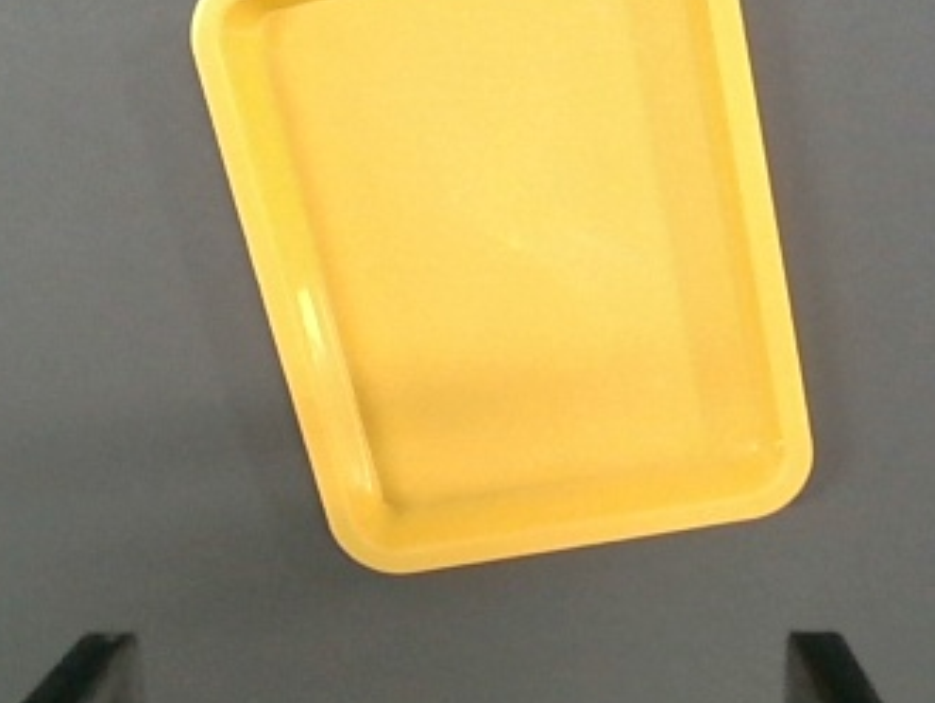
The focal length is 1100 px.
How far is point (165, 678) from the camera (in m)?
0.677
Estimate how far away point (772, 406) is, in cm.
57.9
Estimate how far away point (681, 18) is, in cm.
54.5
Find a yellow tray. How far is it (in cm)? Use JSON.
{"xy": [485, 117], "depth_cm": 56.7}
